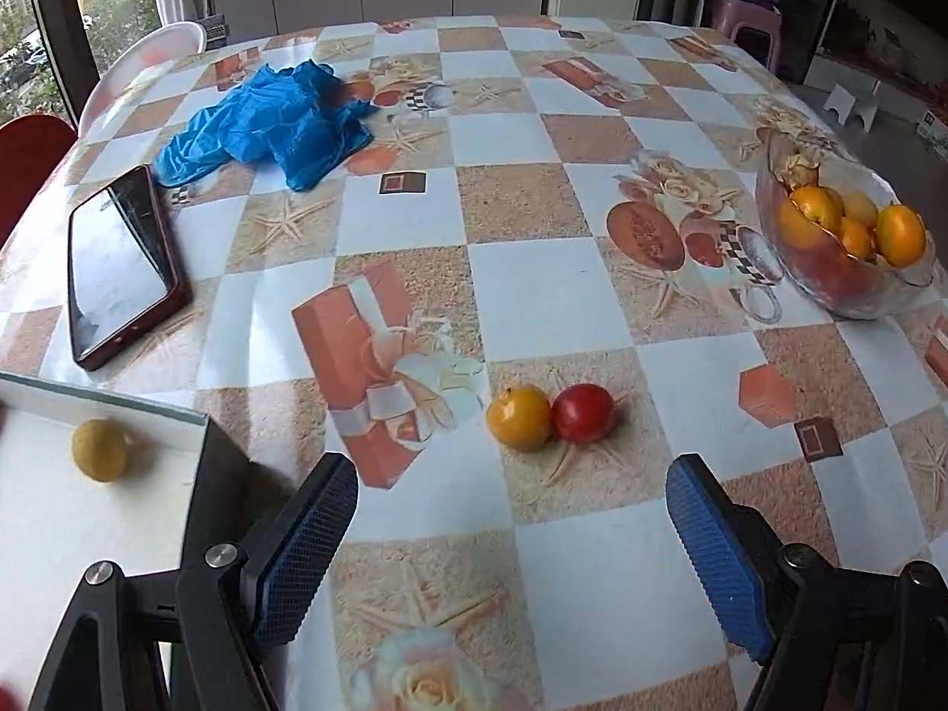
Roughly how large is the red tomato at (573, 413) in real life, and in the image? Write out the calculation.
Physical size ≈ 2.2 cm
Edges: (551, 413), (614, 413)
Size in the image = 614 − 551 = 63 px
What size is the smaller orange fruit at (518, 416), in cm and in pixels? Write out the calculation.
Physical size ≈ 2.2 cm
Edges: (518, 385), (518, 450)
Size in the image = 450 − 385 = 65 px
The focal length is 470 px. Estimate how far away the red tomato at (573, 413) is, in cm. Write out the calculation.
Depth = focal length × physical size / size in the image = 470 × 2.2 / 63 = 16.4 cm
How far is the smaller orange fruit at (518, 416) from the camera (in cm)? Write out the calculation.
Depth = focal length × physical size / size in the image = 470 × 2.2 / 65 = 15.9 cm
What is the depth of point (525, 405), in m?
0.15
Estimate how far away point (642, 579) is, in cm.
13.9
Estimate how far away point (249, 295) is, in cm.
19.7
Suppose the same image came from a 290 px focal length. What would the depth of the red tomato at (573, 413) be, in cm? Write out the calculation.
Depth = focal length × physical size / size in the image = 290 × 2.2 / 63 = 10.1 cm
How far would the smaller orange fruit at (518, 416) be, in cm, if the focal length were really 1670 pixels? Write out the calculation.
Depth = focal length × physical size / size in the image = 1670 × 2.2 / 65 = 56.5 cm
